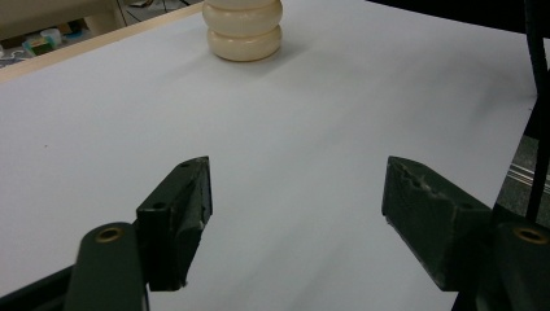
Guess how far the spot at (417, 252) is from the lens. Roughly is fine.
3 in
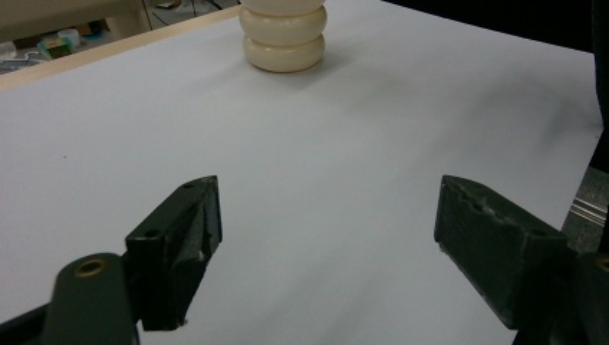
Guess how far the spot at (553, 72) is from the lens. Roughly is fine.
15 in
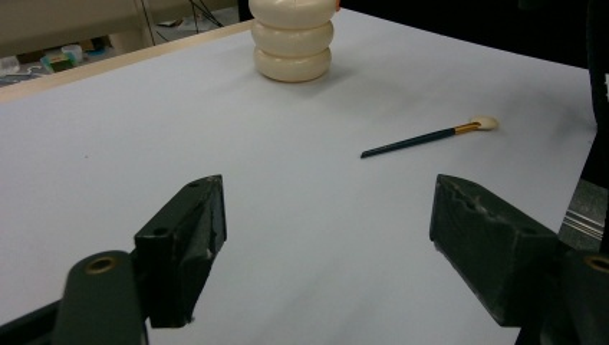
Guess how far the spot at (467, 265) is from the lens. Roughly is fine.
3 in
